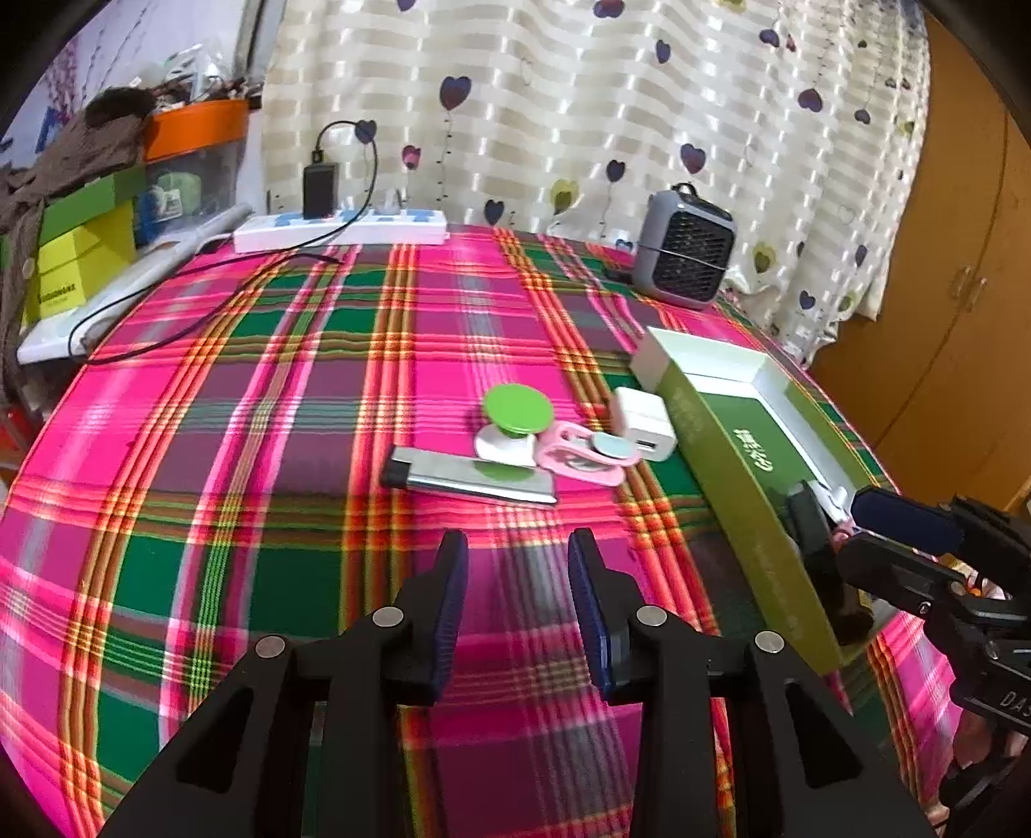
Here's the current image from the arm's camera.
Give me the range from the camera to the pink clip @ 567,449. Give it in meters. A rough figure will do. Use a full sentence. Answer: The camera is separated from the pink clip @ 567,449 by 0.19 m.
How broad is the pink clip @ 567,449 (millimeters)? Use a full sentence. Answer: Measured across, the pink clip @ 567,449 comes to 25 mm.
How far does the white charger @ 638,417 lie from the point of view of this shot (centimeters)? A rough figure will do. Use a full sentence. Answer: The distance between the lens and the white charger @ 638,417 is 21 cm.
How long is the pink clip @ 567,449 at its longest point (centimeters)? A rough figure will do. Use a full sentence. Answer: The true length of the pink clip @ 567,449, not its pixel size, is 5 cm.
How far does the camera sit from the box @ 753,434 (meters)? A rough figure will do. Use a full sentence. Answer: The box @ 753,434 lies at roughly 0.26 m from the camera.
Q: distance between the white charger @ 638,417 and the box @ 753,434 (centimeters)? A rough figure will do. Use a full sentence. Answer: Taking depth into account, the white charger @ 638,417 and the box @ 753,434 are 12 cm apart.
